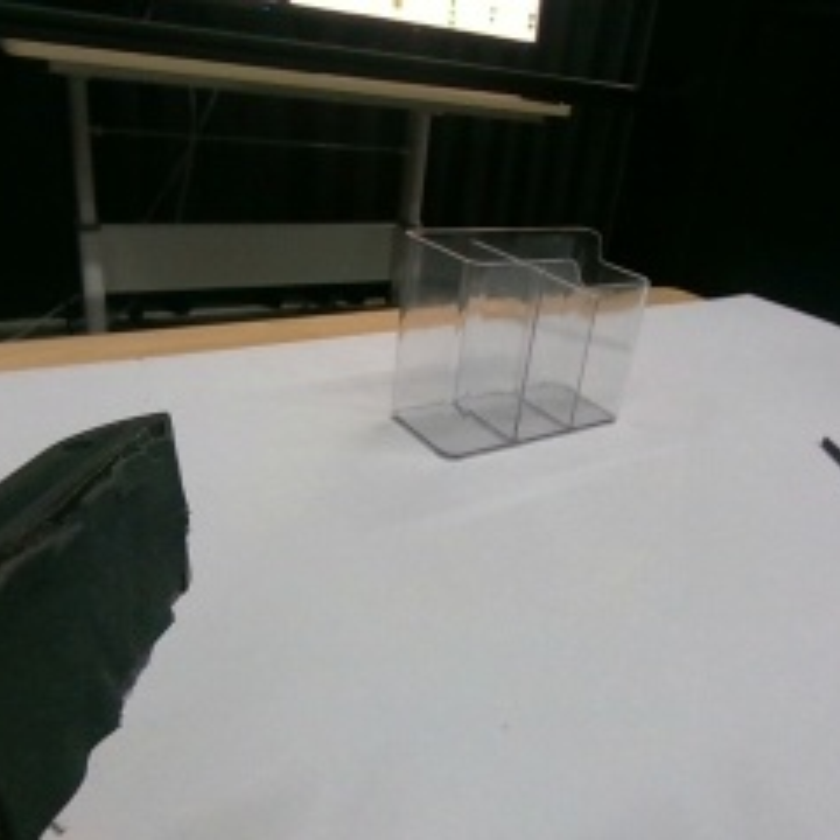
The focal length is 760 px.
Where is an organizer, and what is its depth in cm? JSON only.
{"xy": [519, 334], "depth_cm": 37.5}
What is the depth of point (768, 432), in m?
0.469
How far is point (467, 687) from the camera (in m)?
0.245
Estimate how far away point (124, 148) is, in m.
1.742
